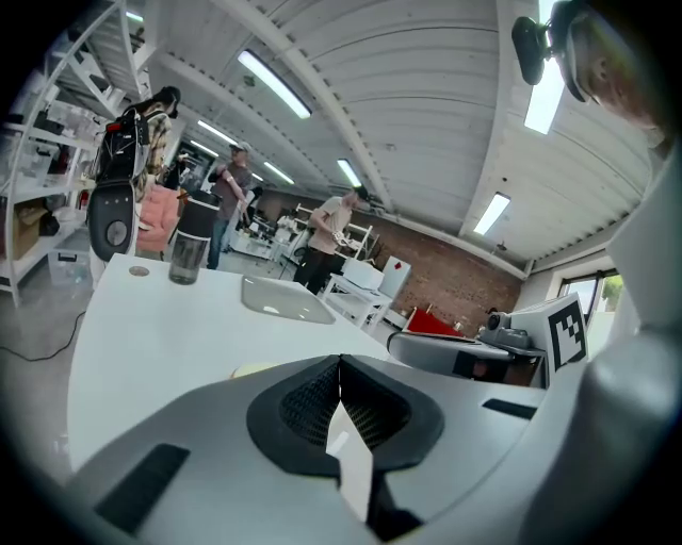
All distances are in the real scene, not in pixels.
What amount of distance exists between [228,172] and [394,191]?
3.326 m

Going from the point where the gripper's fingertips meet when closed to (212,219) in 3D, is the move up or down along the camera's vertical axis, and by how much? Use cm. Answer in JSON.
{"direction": "up", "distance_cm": 19.6}

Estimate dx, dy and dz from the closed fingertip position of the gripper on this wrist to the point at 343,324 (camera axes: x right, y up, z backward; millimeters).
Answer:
(7, -164, -567)

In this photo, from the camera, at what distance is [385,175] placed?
299.5cm

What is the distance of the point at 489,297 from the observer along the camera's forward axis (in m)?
2.954

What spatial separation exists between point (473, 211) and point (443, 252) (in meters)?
1.575

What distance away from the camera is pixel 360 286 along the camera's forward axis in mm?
1772

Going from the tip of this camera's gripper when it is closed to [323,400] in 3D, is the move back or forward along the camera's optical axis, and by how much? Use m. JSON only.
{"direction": "back", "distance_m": 0.030}

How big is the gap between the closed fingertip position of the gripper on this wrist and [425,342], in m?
0.069

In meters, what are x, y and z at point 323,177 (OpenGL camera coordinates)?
(-0.498, 2.888, -4.373)

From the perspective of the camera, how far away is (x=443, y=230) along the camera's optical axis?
12.475 ft

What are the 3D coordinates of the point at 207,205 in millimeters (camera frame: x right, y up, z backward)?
(-331, 169, -317)

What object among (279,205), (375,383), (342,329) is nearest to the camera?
(375,383)

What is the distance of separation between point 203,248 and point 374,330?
122.57 inches

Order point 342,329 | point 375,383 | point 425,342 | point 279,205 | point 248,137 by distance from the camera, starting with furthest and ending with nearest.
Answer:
point 279,205, point 248,137, point 342,329, point 425,342, point 375,383

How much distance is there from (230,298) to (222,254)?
314.1 cm

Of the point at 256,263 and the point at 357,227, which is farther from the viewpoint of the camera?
the point at 357,227

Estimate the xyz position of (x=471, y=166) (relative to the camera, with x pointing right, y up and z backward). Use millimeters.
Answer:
(1825, 1495, -1619)

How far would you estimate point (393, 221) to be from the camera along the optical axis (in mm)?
4177

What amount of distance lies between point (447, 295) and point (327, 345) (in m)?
3.948

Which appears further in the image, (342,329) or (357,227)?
(357,227)

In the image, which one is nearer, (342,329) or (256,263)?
(342,329)

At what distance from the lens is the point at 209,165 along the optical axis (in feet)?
14.380

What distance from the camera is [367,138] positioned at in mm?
2185

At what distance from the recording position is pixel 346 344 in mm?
525

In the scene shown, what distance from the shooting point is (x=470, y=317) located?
3089 mm

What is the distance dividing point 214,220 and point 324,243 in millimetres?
1522
